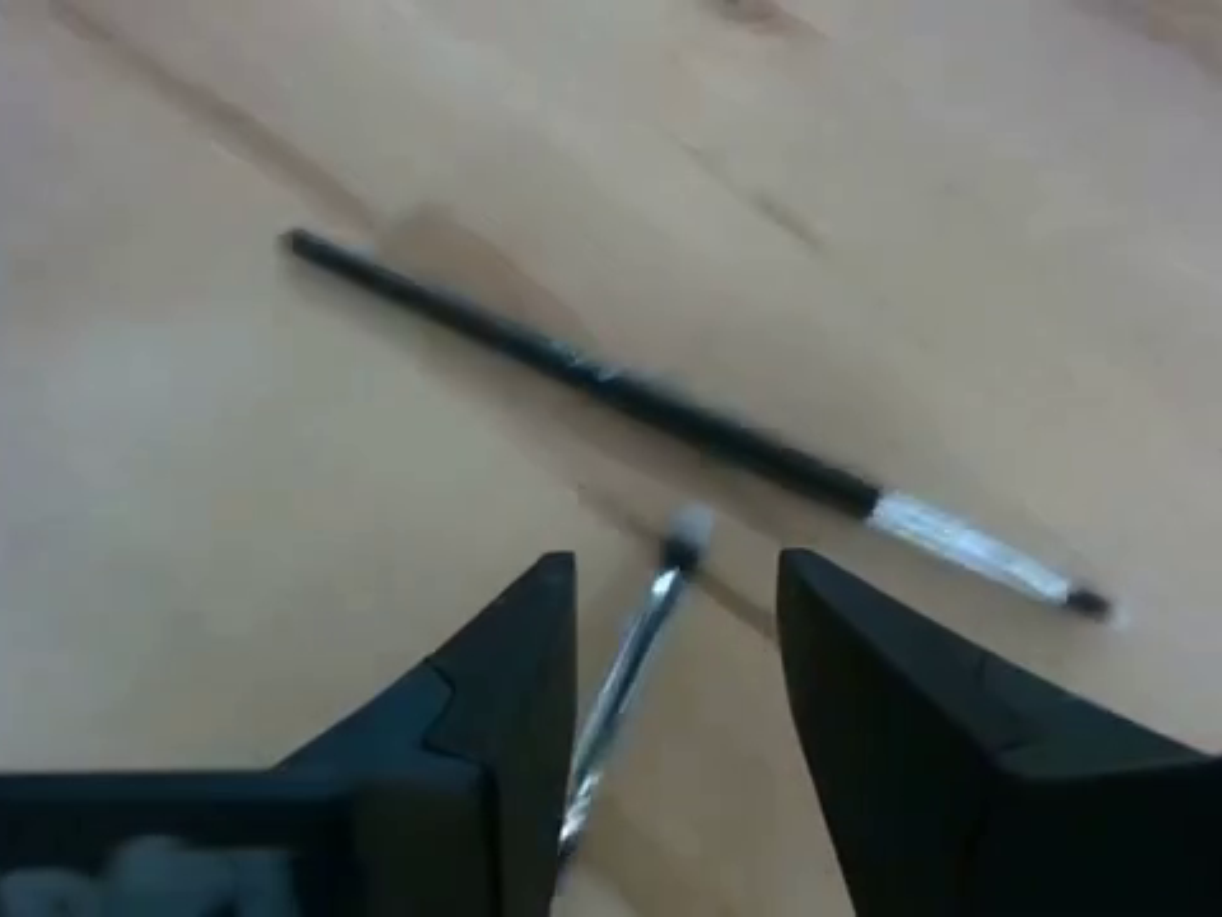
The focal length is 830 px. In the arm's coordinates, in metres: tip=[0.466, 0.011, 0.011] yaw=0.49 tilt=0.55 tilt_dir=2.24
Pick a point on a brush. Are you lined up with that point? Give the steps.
Brush: at (706, 429)
Where the gripper would land: (697, 593)
Gap right in the image: about 0.002 m
Gap up in the image: about 0.026 m
Image right, in the arm's axes = (cos(yaw), sin(yaw)) = (cos(0.49), sin(0.49)) = (0.882, 0.471)
Image up, in the arm's axes = (-sin(yaw), cos(yaw)) = (-0.471, 0.882)
Move = gap right * image right + gap up * image up = 0.002 * (0.882, 0.471) + 0.026 * (-0.471, 0.882) = (-0.010, 0.024) m
Target = tip + move = (0.466, 0.011) + (-0.010, 0.024) = (0.456, 0.035) m
Length of the move = sqrt((-0.010)^2 + 0.024^2) = 0.026 m
Lined up (within 0.02 m)? 0.026 >= 0.02, so no
